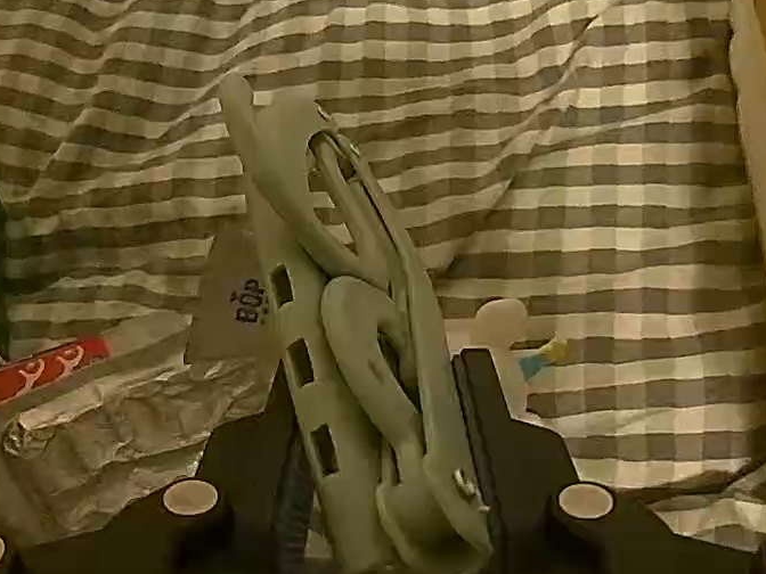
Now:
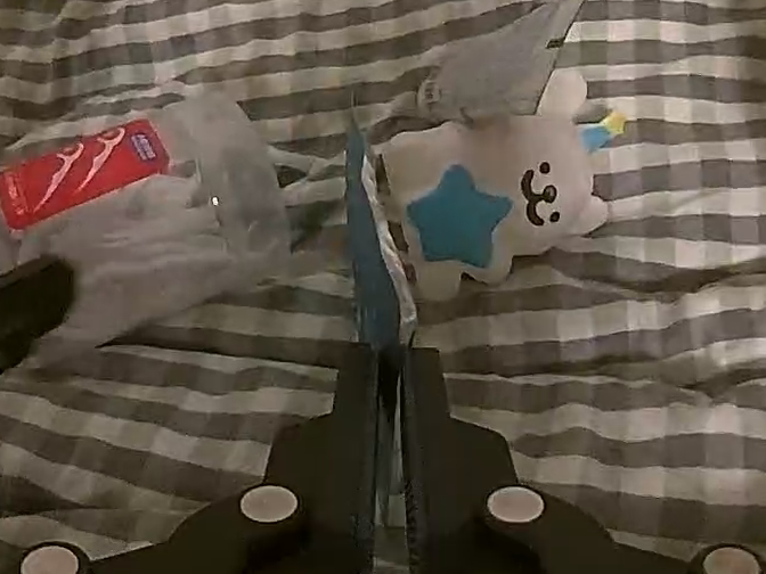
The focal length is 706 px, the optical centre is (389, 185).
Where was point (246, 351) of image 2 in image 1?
hidden
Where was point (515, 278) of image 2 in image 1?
hidden
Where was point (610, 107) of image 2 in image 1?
[558, 325]
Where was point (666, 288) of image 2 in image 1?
hidden
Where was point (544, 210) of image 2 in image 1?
hidden
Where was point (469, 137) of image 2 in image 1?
hidden
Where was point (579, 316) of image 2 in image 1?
hidden
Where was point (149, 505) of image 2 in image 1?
out of view
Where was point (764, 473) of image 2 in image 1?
out of view
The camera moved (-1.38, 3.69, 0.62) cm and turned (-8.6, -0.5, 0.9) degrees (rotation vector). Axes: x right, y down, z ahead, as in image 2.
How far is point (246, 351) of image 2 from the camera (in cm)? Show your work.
Match in image 1: hidden, so can't triangulate
Depth by eye ~ 19.1 cm
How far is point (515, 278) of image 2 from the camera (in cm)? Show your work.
Match in image 1: hidden, so can't triangulate
Depth by eye ~ 19.9 cm
